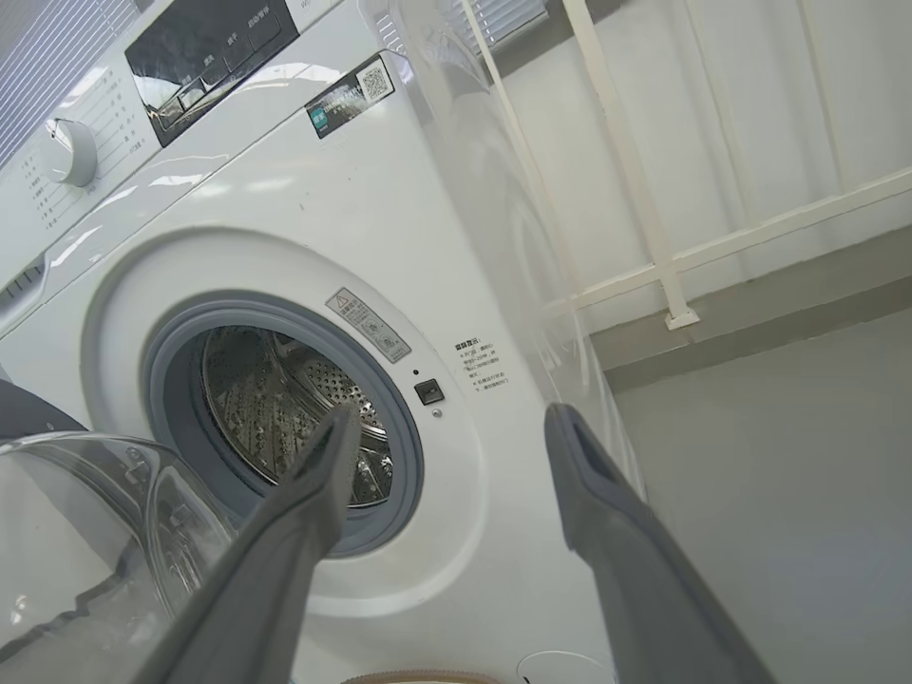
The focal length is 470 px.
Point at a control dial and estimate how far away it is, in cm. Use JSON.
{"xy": [69, 153], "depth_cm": 38.8}
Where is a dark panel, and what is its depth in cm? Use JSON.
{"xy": [210, 43], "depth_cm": 33.9}
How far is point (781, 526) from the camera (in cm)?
61.7
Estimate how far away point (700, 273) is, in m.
1.11
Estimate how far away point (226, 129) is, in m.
0.36
